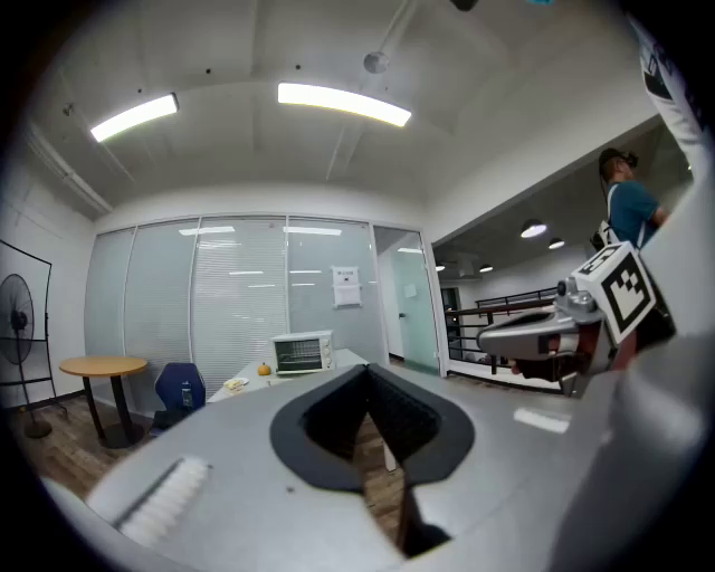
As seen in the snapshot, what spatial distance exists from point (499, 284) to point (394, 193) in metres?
5.043

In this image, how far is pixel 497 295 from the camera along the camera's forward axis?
4903 millimetres

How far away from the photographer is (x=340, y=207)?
2.106m

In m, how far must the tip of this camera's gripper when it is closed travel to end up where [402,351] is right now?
3.187

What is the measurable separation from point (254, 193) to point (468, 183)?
8.991 feet

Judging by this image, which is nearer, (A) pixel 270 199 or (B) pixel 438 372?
(A) pixel 270 199

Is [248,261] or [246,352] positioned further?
[248,261]

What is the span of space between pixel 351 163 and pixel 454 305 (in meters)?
5.732

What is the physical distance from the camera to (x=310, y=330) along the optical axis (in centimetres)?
170.7

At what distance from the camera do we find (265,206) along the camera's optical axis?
1777 mm

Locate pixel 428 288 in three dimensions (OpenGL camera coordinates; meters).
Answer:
(1.033, -0.054, -2.372)

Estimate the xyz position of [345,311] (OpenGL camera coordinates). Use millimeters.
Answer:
(-143, -294, -1875)

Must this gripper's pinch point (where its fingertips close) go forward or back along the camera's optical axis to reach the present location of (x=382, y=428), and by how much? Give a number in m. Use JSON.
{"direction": "back", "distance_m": 0.026}

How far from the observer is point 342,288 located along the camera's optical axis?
1.901 metres

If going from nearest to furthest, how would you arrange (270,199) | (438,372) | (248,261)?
1. (248,261)
2. (270,199)
3. (438,372)

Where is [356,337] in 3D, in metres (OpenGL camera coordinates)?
(-0.017, -0.600, -1.852)

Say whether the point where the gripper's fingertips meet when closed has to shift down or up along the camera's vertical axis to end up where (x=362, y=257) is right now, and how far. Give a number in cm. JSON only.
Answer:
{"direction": "up", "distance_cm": 39.8}

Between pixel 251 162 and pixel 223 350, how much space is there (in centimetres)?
241.8

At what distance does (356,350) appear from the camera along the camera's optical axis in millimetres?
1824

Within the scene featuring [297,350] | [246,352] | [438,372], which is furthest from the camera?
[438,372]

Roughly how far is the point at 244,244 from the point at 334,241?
104.8 cm

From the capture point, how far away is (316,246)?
1.911m

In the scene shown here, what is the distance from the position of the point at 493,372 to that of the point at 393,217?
2486 mm

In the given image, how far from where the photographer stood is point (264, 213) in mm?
1738

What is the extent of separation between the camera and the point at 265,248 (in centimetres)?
170.8

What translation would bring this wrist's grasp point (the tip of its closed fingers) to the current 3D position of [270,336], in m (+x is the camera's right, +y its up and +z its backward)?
(-0.896, -0.473, -1.446)
